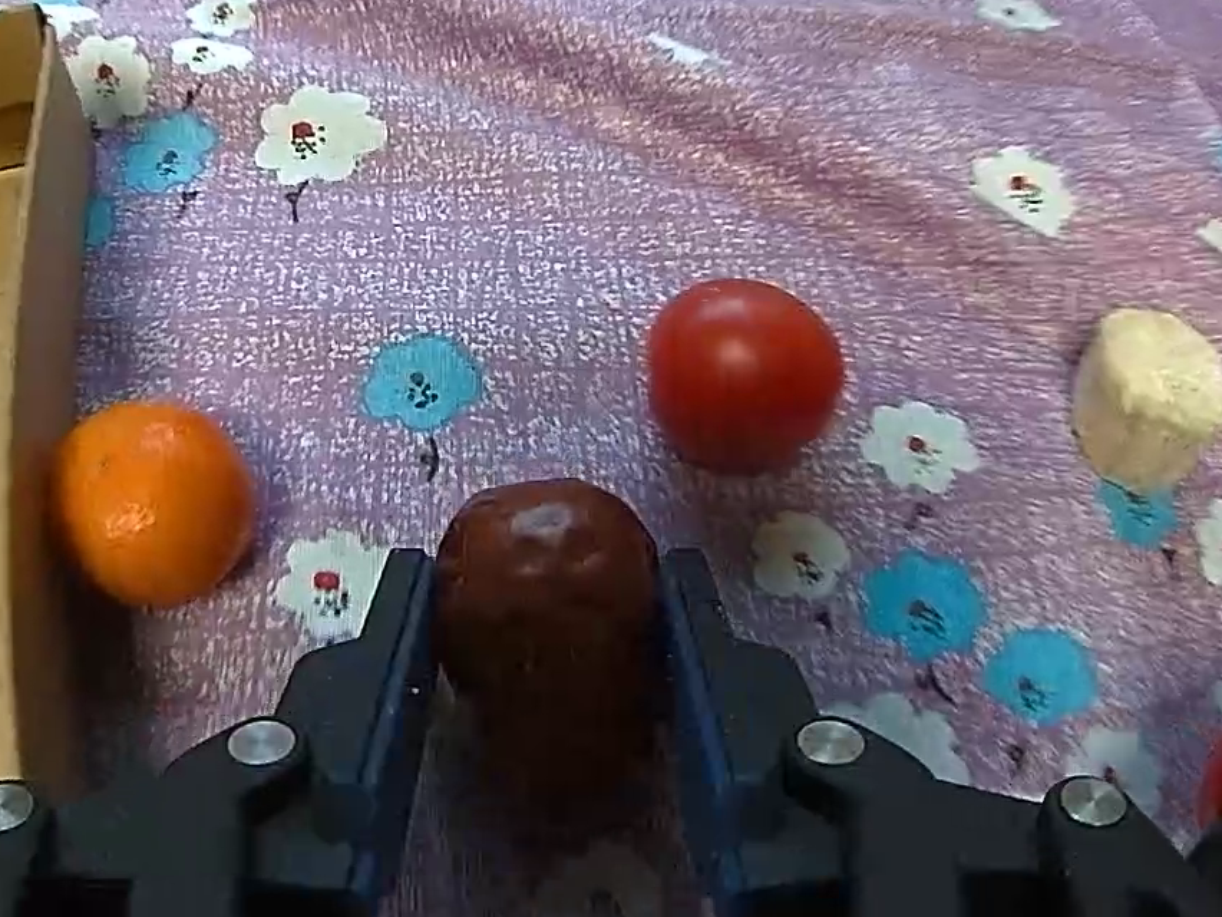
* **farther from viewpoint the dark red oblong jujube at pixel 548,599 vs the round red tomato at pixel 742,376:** round red tomato
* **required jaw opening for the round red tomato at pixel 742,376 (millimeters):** 32
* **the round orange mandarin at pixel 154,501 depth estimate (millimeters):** 117
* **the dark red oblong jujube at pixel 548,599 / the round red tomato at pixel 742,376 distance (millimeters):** 48
